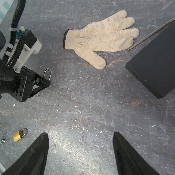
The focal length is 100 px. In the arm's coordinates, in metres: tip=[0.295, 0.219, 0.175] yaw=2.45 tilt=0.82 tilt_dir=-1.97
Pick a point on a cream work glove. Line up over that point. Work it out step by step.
Cream work glove: at (102, 37)
Where the gripper would land: (99, 125)
Error right in the image ≈ 0.027 m
Error up in the image ≈ 0.231 m
Image right, in the arm's axes = (cos(yaw), sin(yaw)) = (cos(2.45), sin(2.45)) = (-0.770, 0.638)
Image up, in the arm's axes = (-sin(yaw), cos(yaw)) = (-0.638, -0.770)
Move = error right × image right + error up × image up = 0.027 × (-0.770, 0.638) + 0.231 × (-0.638, -0.770) = (-0.168, -0.161) m
New position = tip + move = (0.295, 0.219) + (-0.168, -0.161) = (0.127, 0.058) m
Distance to move = √((-0.168)² + (-0.161)²) = 0.233 m
Lined up already (within 0.02 m)? 0.233 ≥ 0.02, so no
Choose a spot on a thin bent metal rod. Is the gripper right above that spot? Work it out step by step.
Thin bent metal rod: at (160, 28)
Where the gripper would land: (99, 125)
Error right in the image ≈ 0.171 m
Error up in the image ≈ 0.218 m
Image right, in the arm's axes = (cos(yaw), sin(yaw)) = (cos(2.45), sin(2.45)) = (-0.770, 0.638)
Image up, in the arm's axes = (-sin(yaw), cos(yaw)) = (-0.638, -0.770)
Move = error right × image right + error up × image up = 0.171 × (-0.770, 0.638) + 0.218 × (-0.638, -0.770) = (-0.271, -0.059) m
New position = tip + move = (0.295, 0.219) + (-0.271, -0.059) = (0.024, 0.160) m
Distance to move = √((-0.271)² + (-0.059)²) = 0.277 m
Lined up (within 0.02 m)? 0.277 ≥ 0.02, so no
